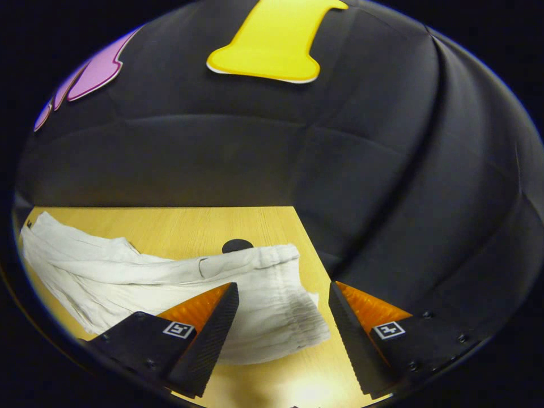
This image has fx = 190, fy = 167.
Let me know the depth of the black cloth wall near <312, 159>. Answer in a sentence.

From where the picture was taken, the black cloth wall near <312, 159> is about 30.0 cm away.

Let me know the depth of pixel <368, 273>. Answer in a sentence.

From where the picture was taken, pixel <368, 273> is about 40.0 cm away.

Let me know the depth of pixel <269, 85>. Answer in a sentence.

From where the picture was taken, pixel <269, 85> is about 19.2 cm away.

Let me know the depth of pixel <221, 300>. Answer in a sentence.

From where the picture was taken, pixel <221, 300> is about 10.8 cm away.

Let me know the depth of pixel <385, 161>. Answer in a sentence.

From where the picture was taken, pixel <385, 161> is about 31.3 cm away.

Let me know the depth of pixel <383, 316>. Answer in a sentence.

From where the picture was taken, pixel <383, 316> is about 7.0 cm away.

